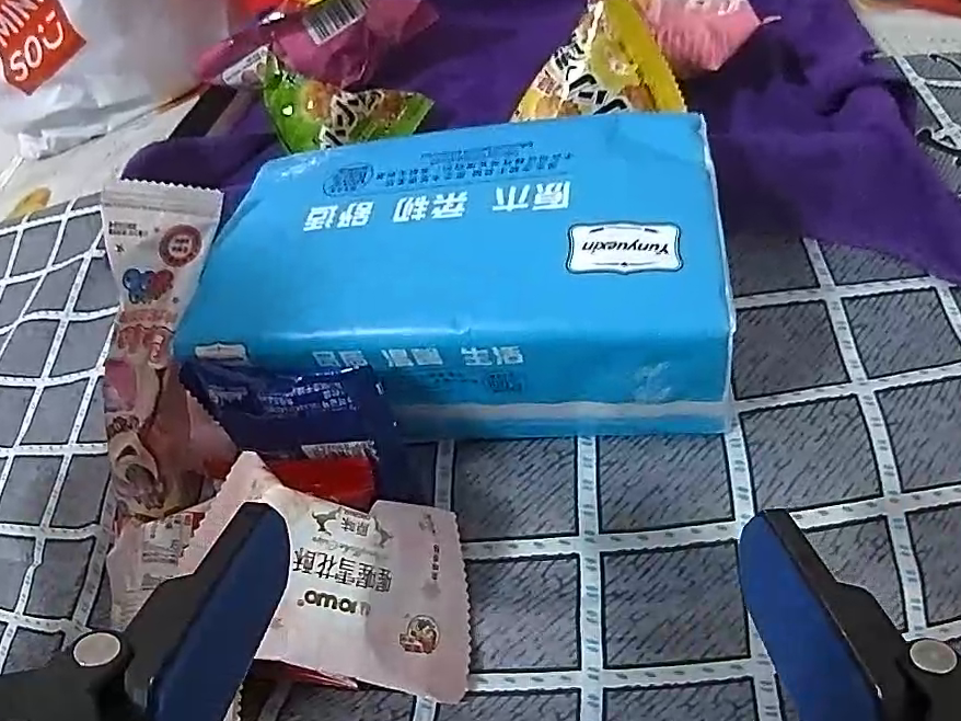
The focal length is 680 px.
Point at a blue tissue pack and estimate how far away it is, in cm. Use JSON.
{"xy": [520, 278], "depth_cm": 16.2}
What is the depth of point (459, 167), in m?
0.191
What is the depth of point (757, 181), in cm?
21.4
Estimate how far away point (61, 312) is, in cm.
29.1
